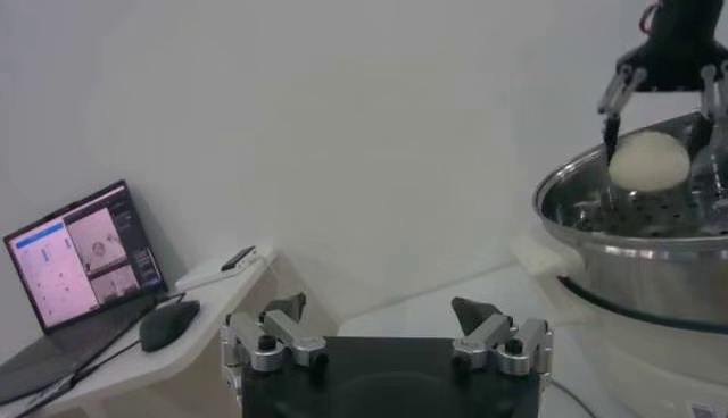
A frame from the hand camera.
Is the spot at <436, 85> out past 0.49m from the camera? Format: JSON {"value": true}
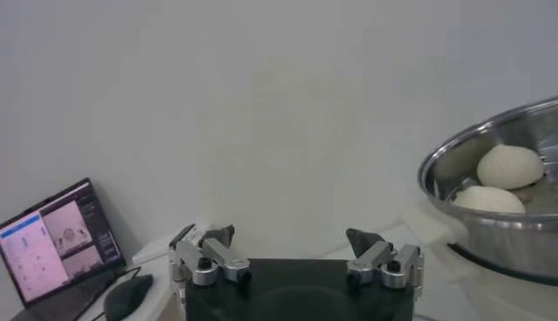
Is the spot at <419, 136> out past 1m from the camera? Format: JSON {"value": false}
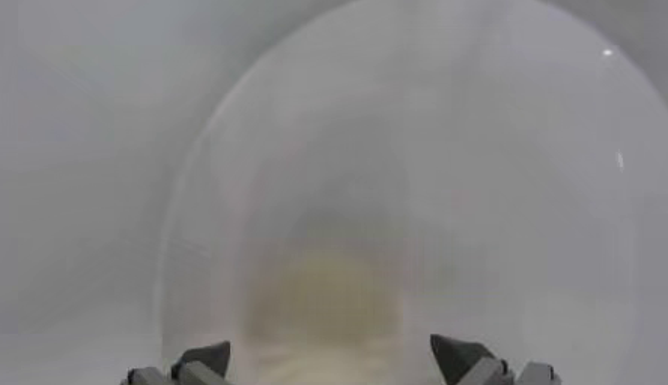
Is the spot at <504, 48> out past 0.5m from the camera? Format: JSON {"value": false}
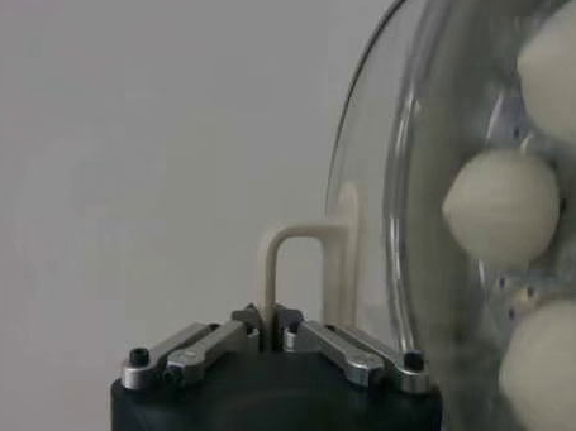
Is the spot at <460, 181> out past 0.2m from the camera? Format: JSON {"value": true}
